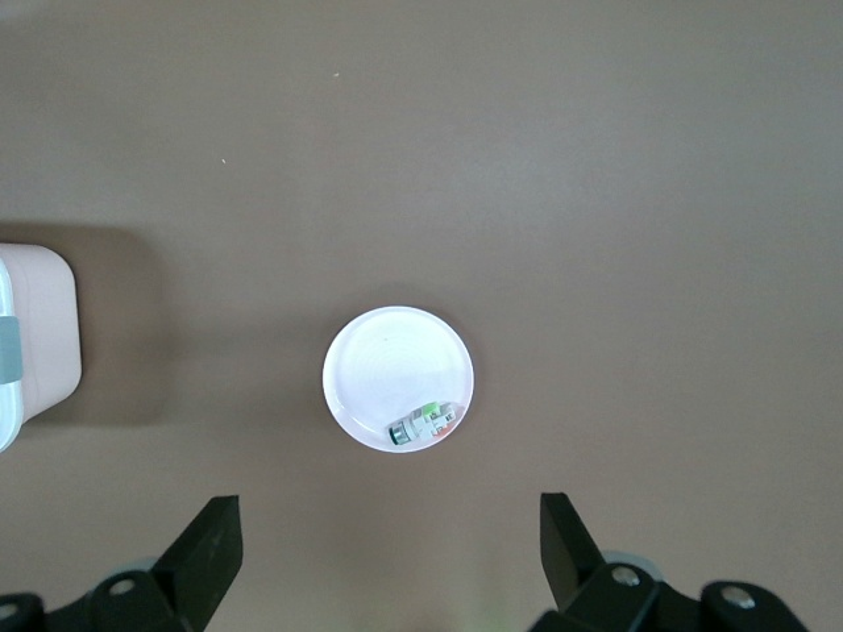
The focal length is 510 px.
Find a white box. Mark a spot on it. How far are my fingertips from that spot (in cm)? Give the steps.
Where the fingertips would meet: at (390, 503), depth ≈ 16.4 cm
White box: at (33, 337), depth ≈ 53.5 cm
Ahead = object depth − fingertip depth = 53.5 − 16.4 = 37.1 cm
Right of the fingertips ≈ -40.3 cm
Down from the fingertips ≈ -3.9 cm
Total distance = √(ahead² + right² + down²) = √(37.1² + (-40.3)² + (-3.9)²) = 54.9 cm
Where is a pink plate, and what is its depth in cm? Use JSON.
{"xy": [394, 364], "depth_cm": 63.4}
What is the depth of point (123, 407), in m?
0.651
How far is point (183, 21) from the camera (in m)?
0.578
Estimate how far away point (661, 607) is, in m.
0.098
